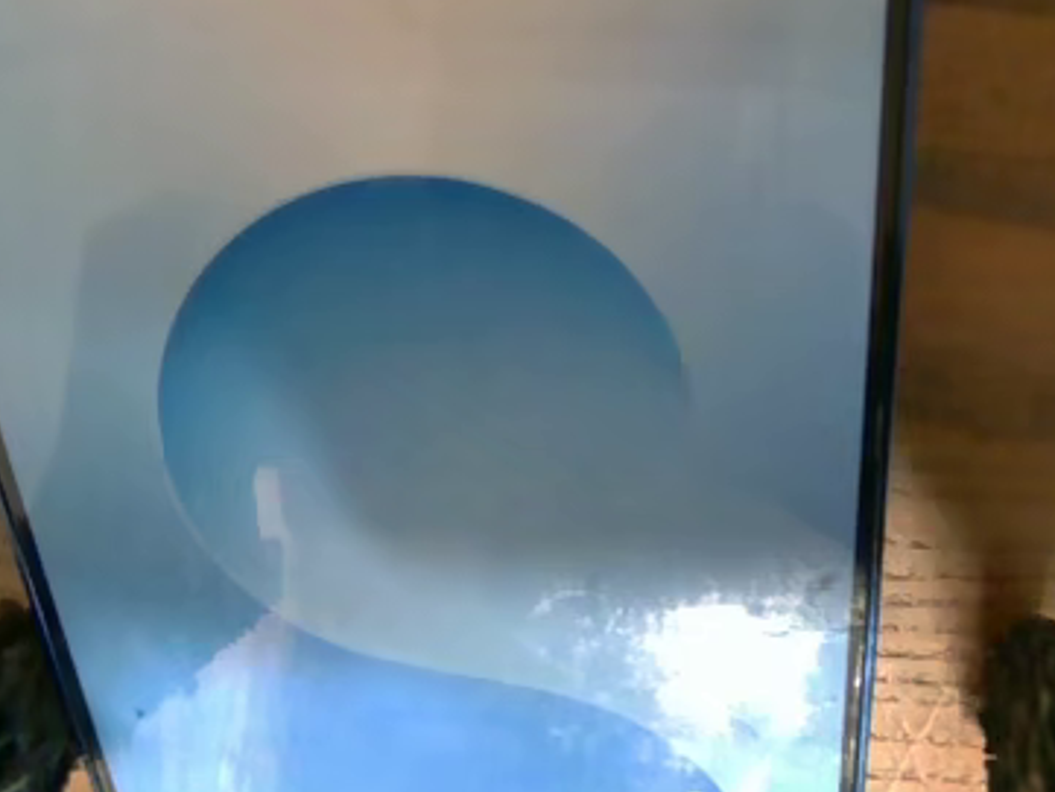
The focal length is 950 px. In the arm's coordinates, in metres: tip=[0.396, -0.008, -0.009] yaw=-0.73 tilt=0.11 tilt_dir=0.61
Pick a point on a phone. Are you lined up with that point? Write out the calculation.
Phone: at (393, 94)
Going straight down, the gripper lands at: (535, 664)
Error right in the image ≈ -0.010 m
Error up in the image ≈ 0.057 m
Image right, in the arm's axes = (cos(yaw), sin(yaw)) = (cos(-0.73), sin(-0.73)) = (0.745, -0.667)
Image up, in the arm's axes = (-sin(yaw), cos(yaw)) = (0.667, 0.745)
Move = error right × image right + error up × image up = -0.010 × (0.745, -0.667) + 0.057 × (0.667, 0.745) = (0.031, 0.049) m
New position = tip + move = (0.396, -0.008) + (0.031, 0.049) = (0.427, 0.041) m
Distance to move = √(0.031² + 0.049²) = 0.058 m
Lined up (within 0.02 m)? 0.058 ≥ 0.02, so no
